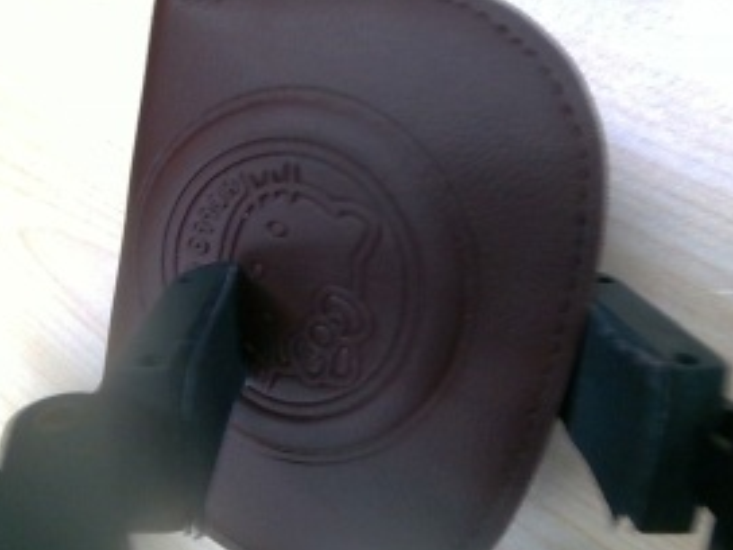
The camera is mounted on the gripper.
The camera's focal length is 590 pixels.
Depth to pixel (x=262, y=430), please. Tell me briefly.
From the lens, pixel (x=262, y=430) is about 0.099 m away.
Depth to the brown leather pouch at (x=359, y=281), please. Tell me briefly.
From the lens, the brown leather pouch at (x=359, y=281) is about 0.095 m away.
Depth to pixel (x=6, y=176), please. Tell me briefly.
From the lens, pixel (x=6, y=176) is about 0.156 m away.
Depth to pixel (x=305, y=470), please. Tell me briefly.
From the lens, pixel (x=305, y=470) is about 0.103 m away.
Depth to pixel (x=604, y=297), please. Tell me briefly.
From the lens, pixel (x=604, y=297) is about 0.081 m away.
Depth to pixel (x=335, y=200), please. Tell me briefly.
From the lens, pixel (x=335, y=200) is about 0.095 m away.
